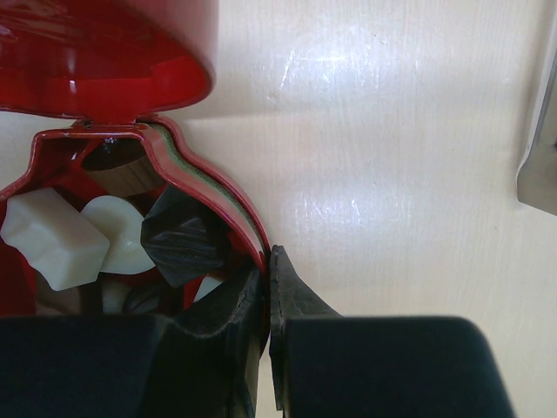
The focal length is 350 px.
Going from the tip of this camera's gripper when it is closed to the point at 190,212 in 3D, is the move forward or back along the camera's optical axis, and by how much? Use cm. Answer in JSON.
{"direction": "back", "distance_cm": 3.8}

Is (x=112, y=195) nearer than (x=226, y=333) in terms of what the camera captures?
No

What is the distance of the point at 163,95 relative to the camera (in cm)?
10.9

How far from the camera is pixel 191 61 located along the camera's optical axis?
0.106 meters

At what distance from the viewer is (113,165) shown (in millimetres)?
107

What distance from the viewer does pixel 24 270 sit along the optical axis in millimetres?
125

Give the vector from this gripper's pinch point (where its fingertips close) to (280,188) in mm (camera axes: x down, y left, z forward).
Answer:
(-29, -5, 4)

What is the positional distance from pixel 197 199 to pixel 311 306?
0.053 metres

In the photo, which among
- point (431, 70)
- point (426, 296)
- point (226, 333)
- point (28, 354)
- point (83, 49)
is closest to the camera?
point (28, 354)

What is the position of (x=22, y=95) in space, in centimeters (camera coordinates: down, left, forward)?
(-3.4, 7.5, 9.9)

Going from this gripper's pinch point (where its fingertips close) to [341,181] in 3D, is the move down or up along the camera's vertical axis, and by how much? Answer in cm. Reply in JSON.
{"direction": "up", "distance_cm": 3.3}

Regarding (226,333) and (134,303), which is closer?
(226,333)

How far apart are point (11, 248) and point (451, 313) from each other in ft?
0.661

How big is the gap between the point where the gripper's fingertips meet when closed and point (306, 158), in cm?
4.6

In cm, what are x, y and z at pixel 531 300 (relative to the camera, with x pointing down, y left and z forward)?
(4.9, -13.7, 18.6)

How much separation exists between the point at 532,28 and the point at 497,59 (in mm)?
18

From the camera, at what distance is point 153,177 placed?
0.113 meters

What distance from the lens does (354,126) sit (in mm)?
150

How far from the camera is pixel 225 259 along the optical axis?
0.118 metres

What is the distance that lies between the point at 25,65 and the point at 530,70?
193mm

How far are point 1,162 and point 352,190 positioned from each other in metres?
0.147

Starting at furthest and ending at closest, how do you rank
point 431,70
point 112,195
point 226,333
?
point 431,70 > point 112,195 > point 226,333

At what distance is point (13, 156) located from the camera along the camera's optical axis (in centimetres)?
13.6

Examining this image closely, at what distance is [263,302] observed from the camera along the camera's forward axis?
0.352 feet

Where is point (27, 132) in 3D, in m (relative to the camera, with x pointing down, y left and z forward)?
(-0.031, 0.100, 0.134)

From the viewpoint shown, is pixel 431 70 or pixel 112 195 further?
pixel 431 70

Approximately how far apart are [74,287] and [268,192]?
0.270 ft
